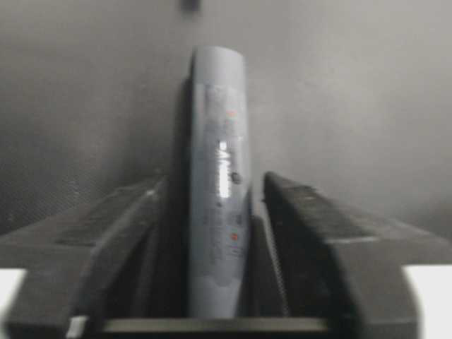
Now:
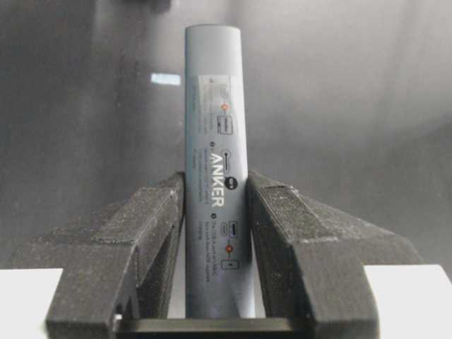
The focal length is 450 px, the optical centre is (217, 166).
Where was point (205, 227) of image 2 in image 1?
moved
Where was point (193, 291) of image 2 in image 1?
moved
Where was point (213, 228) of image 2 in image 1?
moved
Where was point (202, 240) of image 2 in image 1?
moved
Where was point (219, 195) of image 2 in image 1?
moved
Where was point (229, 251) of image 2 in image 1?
moved
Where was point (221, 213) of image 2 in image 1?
moved
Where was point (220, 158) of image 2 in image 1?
moved
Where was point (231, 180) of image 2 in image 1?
moved
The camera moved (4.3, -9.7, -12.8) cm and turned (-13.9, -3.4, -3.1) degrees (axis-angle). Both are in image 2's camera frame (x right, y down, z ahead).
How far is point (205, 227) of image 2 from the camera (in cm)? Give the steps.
In image 1: it moved, so can't triangulate
Depth by eye ≈ 14.4 cm
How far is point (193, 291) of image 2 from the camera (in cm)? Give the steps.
In image 1: it moved, so can't triangulate
Depth by eye ≈ 14.2 cm
